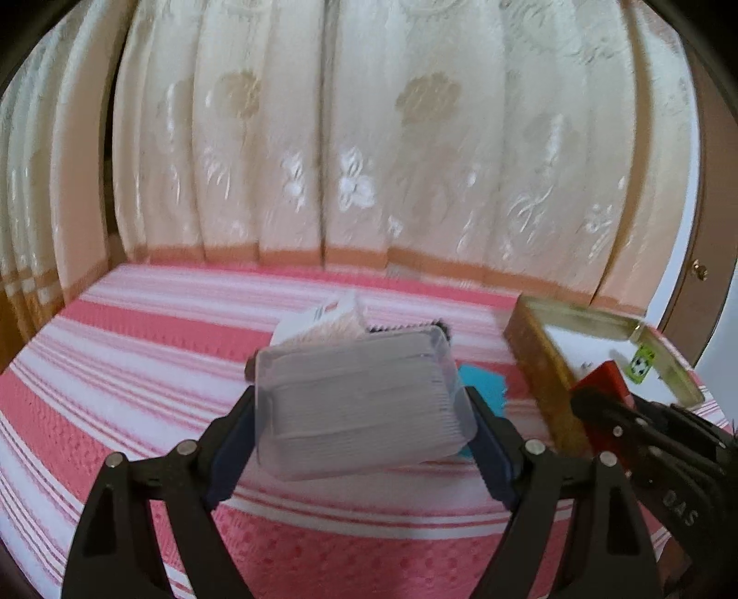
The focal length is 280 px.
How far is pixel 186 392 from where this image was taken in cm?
18.9

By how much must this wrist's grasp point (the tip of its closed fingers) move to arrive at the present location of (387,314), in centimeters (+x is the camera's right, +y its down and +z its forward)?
(3.0, -3.5, 19.3)

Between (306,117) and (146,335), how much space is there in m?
0.309

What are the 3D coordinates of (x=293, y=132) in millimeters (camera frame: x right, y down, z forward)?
(-82, -224, 285)

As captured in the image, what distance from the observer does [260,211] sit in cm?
35.4

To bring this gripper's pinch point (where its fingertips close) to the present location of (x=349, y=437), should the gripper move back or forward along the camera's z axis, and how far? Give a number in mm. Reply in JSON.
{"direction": "back", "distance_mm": 35}

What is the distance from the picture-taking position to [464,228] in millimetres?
368

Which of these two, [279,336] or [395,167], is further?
[395,167]

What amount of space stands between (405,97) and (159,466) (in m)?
0.438

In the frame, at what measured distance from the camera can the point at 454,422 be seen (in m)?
0.098

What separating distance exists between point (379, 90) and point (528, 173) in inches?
9.38

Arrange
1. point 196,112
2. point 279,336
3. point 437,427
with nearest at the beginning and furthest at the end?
point 437,427
point 279,336
point 196,112

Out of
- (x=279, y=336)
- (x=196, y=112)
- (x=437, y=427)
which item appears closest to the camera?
(x=437, y=427)

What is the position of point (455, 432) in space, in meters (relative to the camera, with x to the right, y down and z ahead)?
(0.035, 0.044, 0.095)

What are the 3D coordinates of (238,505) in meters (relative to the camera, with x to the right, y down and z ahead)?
(-0.071, 0.110, 0.125)

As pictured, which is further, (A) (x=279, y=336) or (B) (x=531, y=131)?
(B) (x=531, y=131)

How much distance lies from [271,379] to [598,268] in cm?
57.1

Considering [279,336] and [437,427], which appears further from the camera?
[279,336]

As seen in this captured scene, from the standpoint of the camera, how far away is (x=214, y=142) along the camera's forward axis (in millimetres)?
294

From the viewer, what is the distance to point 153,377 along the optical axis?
193 millimetres

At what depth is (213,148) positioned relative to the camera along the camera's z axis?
299 millimetres

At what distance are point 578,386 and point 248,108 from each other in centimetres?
44.6

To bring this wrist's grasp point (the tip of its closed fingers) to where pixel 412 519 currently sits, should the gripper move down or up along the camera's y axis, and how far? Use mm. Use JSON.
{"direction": "down", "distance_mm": 84}

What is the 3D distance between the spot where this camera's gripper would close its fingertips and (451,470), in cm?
9.7

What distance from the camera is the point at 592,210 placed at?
336 millimetres

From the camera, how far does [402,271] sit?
43.2 centimetres

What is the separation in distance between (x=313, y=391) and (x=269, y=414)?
1.9 centimetres
